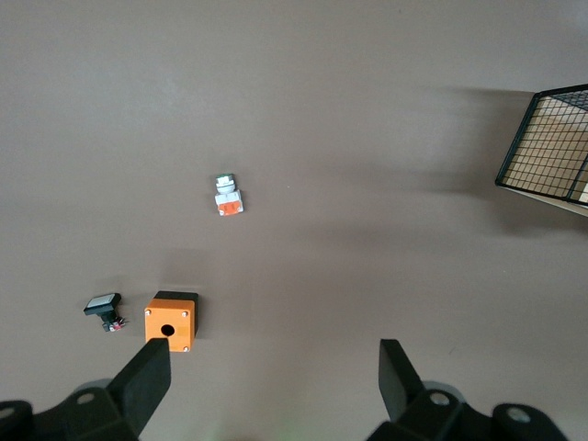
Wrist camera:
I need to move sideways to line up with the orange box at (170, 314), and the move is 19 cm to the left.
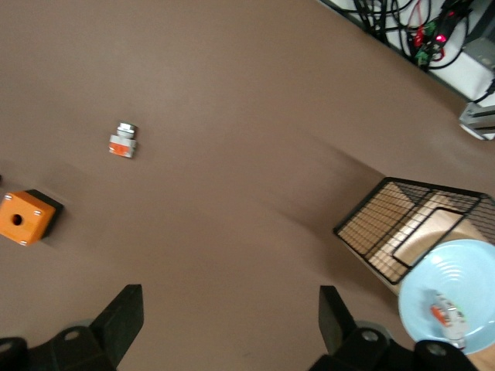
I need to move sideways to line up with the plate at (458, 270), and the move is 33 cm to the right.
